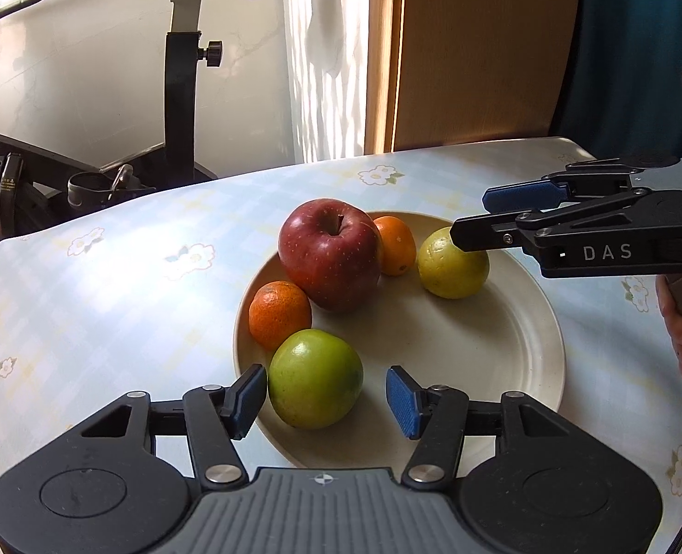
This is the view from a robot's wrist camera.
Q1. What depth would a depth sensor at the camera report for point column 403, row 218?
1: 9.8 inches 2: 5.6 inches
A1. 1

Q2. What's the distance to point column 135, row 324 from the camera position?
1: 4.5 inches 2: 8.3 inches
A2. 2

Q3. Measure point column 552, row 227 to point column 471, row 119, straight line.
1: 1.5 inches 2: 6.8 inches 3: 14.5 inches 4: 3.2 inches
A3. 3

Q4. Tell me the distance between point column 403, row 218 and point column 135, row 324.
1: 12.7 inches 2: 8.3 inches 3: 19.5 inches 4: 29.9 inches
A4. 2

